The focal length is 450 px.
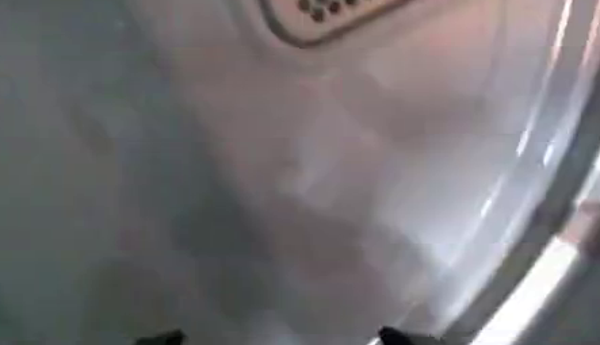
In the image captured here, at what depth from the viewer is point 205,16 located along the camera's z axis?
0.211 metres

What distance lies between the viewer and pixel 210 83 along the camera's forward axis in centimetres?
22.1

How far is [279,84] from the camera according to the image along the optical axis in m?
0.233

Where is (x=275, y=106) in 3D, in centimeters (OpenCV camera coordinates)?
(-1.3, -3.4, 23.5)

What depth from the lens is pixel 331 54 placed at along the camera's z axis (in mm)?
237

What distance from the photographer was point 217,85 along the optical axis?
0.222 meters

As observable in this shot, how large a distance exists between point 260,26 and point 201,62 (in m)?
0.034

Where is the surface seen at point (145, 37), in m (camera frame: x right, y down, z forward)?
(-0.072, -0.063, 0.205)

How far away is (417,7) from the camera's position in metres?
0.243

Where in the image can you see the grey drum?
(230, 191)

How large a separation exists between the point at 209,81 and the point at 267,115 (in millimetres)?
35

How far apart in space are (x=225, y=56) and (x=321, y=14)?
52mm

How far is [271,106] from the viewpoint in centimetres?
23.4

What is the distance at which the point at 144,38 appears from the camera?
20.5cm
